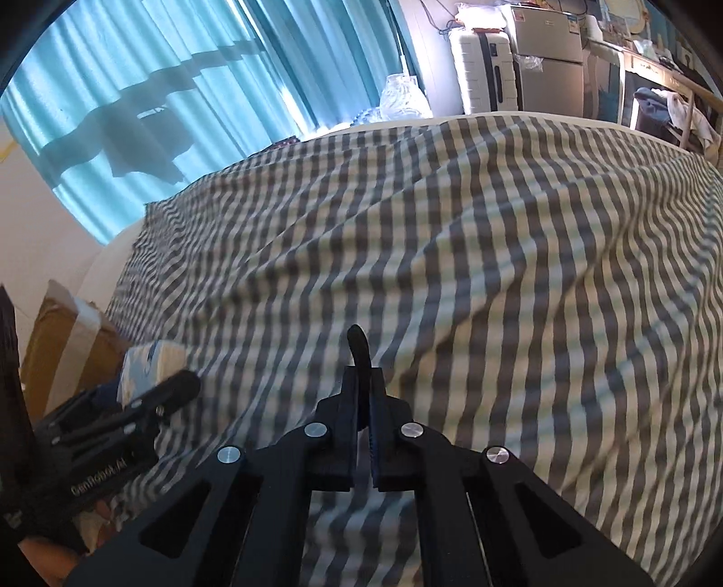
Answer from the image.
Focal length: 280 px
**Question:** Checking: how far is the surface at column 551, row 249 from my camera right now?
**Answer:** 5.8 inches.

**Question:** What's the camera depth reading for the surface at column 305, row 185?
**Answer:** 10.8 inches.

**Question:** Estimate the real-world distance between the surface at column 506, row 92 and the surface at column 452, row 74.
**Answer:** 18.6 inches.

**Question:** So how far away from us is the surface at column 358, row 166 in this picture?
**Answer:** 10.2 inches.

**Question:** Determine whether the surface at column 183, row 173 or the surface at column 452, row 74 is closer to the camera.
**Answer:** The surface at column 183, row 173.

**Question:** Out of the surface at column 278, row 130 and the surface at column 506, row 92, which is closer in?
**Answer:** The surface at column 506, row 92.

